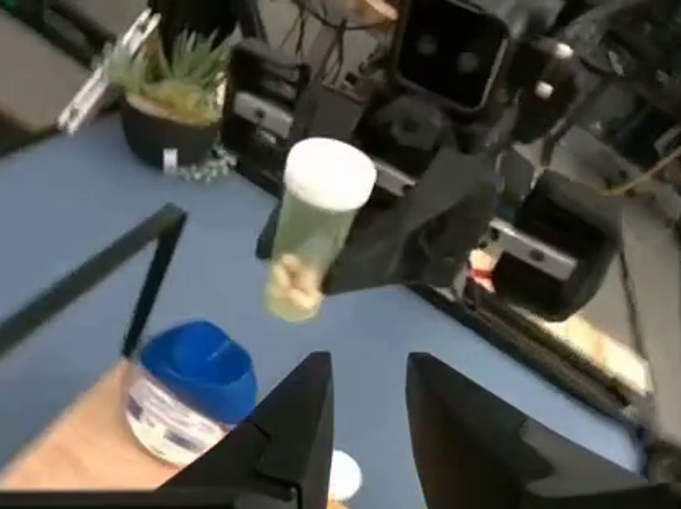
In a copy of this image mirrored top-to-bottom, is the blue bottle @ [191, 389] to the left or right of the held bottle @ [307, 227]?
left
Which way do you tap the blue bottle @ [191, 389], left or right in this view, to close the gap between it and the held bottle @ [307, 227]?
right
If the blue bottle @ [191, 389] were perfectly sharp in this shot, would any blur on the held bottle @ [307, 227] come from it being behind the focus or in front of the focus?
in front of the focus
